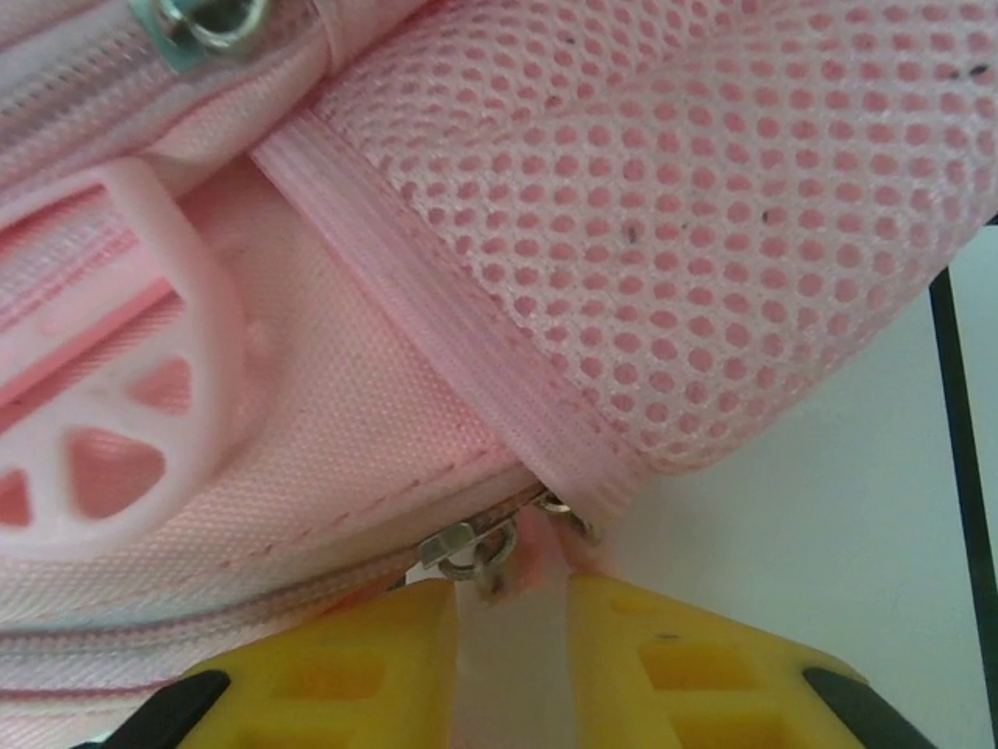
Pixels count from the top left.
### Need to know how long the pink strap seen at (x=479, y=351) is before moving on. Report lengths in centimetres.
~5.3 cm

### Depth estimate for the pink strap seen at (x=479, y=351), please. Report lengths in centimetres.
~6.2 cm

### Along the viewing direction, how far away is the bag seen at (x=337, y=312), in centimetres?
~6.3 cm

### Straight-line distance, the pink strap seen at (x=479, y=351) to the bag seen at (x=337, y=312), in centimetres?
~1.5 cm

